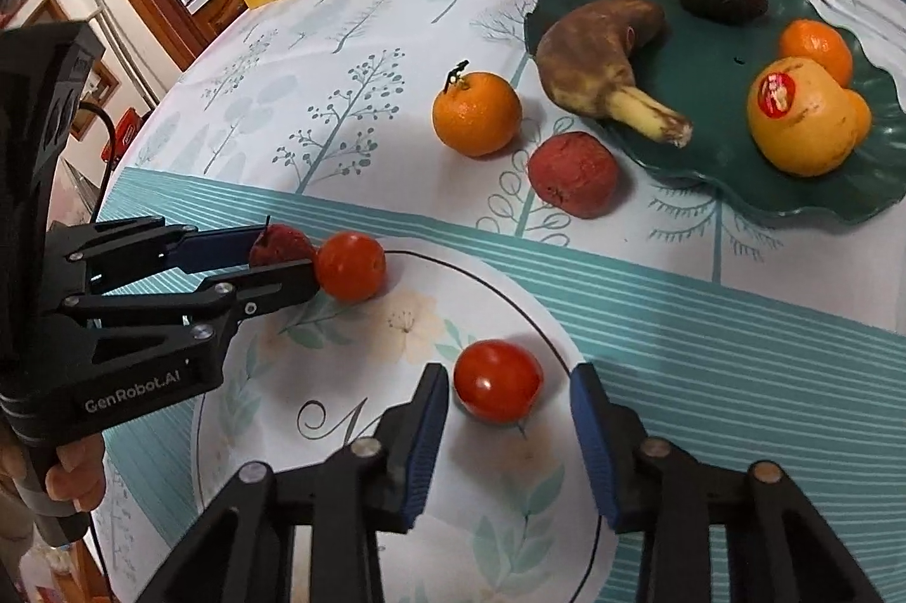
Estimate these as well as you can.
1. Is the 5 centimeters opening of the gripper wide enough for the small tomato @ (498, 379)? (yes/no)
yes
2. In screen terms, is the small tomato @ (498, 379) up or down from the green leaf plate @ (716, 46)?
down
3. The green leaf plate @ (716, 46) is the target. Does the small tomato @ (498, 379) need to go farther from the camera or closer to it to reach it? Answer with one word.
farther
